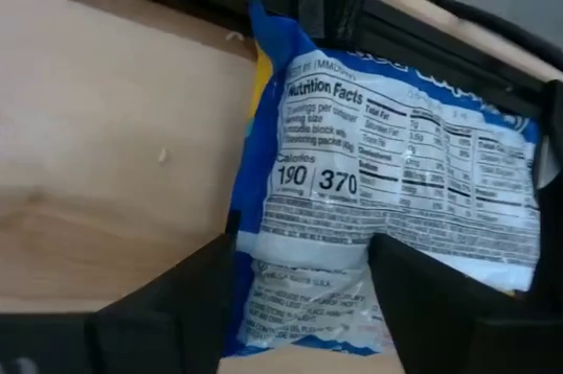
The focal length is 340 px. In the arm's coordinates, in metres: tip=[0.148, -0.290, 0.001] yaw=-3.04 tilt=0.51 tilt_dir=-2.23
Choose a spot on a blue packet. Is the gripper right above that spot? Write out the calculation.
Blue packet: pixel (405, 179)
Going straight down, the gripper lands at: (306, 247)
Error right in the picture ~ 0.032 m
Error up in the picture ~ 0.023 m
Picture right, in the arm's axes = (cos(yaw), sin(yaw)) = (cos(-3.04), sin(-3.04)) = (-0.995, -0.101)
Picture up, in the arm's axes = (-sin(yaw), cos(yaw)) = (0.101, -0.995)
Move = error right * picture right + error up * picture up = 0.032 * (-0.995, -0.101) + 0.023 * (0.101, -0.995) = (-0.030, -0.026) m
New position = tip + move = (0.148, -0.290) + (-0.030, -0.026) = (0.118, -0.316) m
Length of the move = sqrt((-0.030)**2 + (-0.026)**2) = 0.040 m
Lined up (within 0.02 m)? 0.040 >= 0.02, so no
